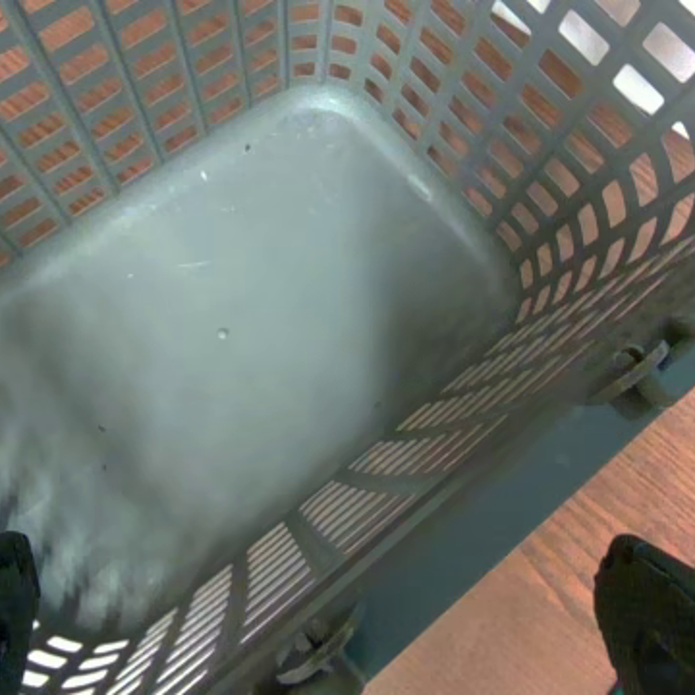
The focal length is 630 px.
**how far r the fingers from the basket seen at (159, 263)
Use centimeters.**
The basket seen at (159, 263) lies roughly 33 cm from the fingertips.

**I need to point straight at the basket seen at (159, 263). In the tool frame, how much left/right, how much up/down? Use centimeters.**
To line the gripper up with the basket seen at (159, 263) in its own frame, it should move 10 cm to the left and 6 cm down.

